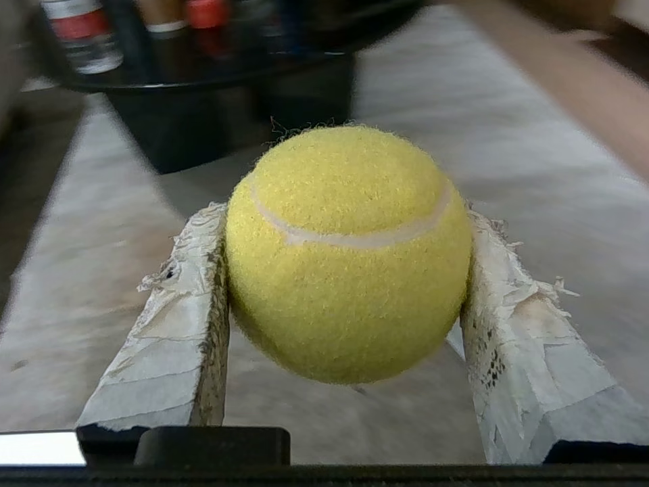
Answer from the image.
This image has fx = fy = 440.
[INFO] point (592, 165) depth estimate: 1.2 meters
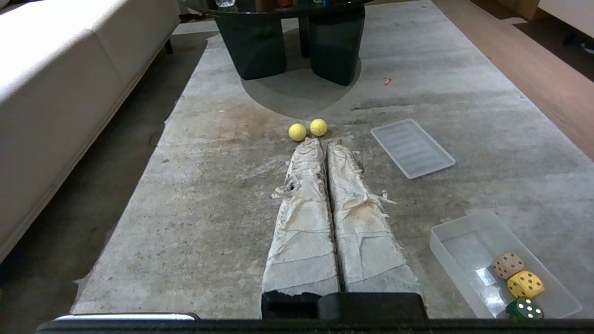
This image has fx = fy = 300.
[INFO] point (116, 117) depth estimate: 1.4 meters
